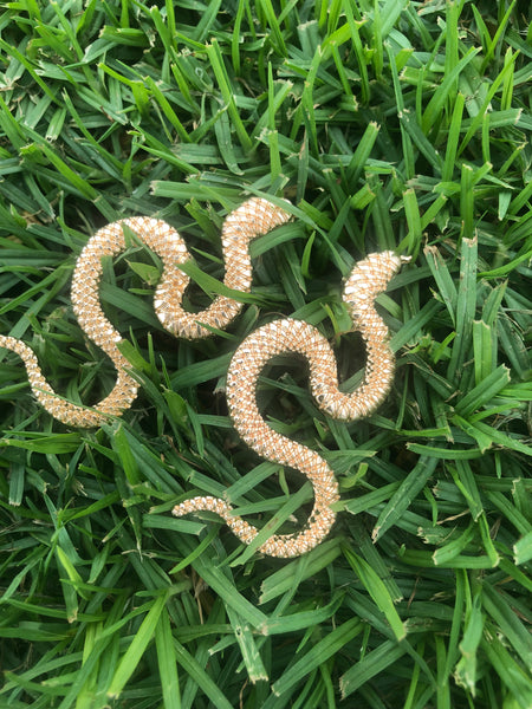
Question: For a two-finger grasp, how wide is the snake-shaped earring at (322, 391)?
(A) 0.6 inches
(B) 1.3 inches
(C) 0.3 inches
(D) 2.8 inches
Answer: (B)

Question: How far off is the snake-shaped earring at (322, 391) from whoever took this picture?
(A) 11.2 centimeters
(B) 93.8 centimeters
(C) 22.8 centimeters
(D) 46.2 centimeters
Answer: (C)

